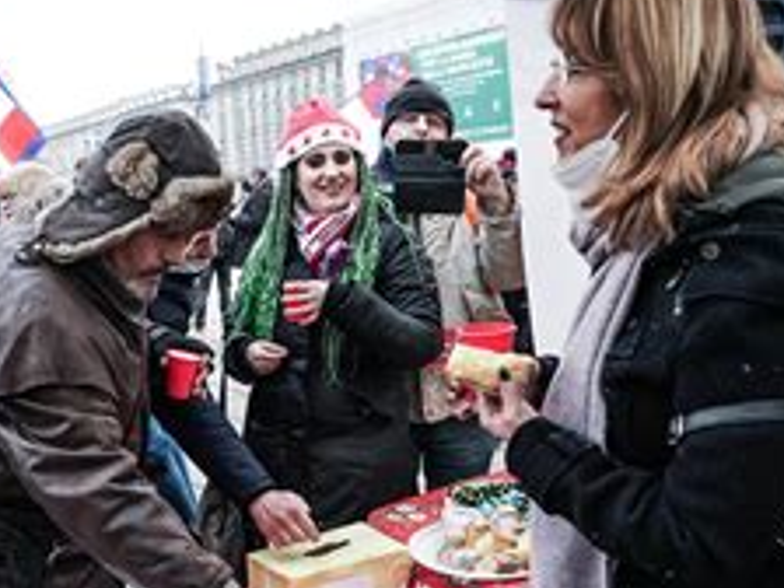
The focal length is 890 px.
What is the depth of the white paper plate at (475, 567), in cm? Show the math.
Opposite edges: (408, 547), (528, 559)
True size ≈ 27.8 cm
Size in pixels = √((528 - 408)² + (559 - 547)²) = 121 px
Depth = focal length · true size / size in pixels = 890 · 27.8 / 121 = 204.5 cm
